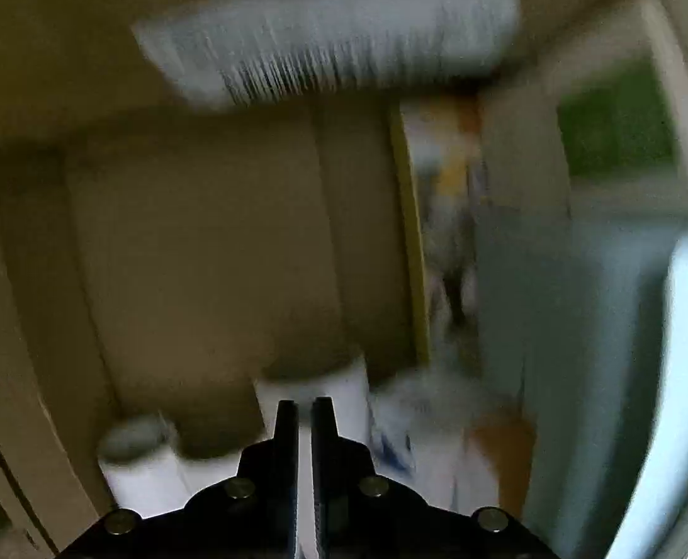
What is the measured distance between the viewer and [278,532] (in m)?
0.06

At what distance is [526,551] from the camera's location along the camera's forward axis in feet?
0.17

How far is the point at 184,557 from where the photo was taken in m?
0.05

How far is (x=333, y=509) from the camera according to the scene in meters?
0.07

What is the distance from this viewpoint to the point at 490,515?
65mm

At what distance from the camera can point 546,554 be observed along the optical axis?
2.02 inches

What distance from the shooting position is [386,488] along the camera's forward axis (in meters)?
0.08
